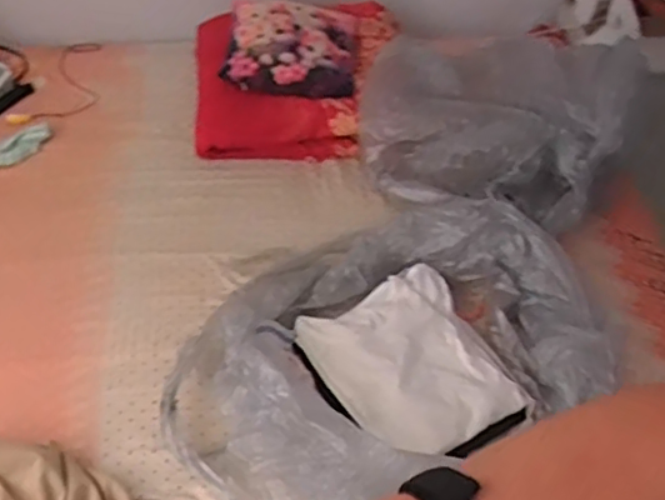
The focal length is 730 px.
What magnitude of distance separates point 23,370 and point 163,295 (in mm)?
282

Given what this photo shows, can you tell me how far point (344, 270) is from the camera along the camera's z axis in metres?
1.363

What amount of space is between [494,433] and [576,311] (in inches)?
9.42

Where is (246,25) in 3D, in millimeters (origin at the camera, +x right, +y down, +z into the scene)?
(-193, -505, 1636)

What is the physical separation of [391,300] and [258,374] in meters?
0.320

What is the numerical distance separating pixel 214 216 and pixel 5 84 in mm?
685

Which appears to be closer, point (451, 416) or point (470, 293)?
point (451, 416)

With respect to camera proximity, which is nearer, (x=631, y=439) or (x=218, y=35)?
(x=631, y=439)

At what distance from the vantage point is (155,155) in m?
1.658

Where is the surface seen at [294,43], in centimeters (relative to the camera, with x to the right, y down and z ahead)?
(-8.3, -44.8, 157.5)

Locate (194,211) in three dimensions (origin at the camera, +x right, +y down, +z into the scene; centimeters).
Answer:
(-29.0, -8.0, 152.3)

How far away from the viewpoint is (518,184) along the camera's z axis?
4.665 feet

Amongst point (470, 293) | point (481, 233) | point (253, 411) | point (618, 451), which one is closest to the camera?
point (618, 451)

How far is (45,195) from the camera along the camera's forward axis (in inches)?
61.03

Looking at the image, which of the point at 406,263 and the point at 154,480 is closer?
the point at 154,480

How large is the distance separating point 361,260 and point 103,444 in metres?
0.560

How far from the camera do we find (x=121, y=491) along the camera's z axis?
1.128 m

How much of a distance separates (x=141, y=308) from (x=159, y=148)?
463mm

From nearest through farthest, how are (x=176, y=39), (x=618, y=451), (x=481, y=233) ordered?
(x=618, y=451) → (x=481, y=233) → (x=176, y=39)

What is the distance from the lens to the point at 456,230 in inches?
52.12

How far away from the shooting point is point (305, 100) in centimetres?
154.3

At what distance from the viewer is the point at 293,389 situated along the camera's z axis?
42.87 inches

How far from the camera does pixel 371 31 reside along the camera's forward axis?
167.0 cm
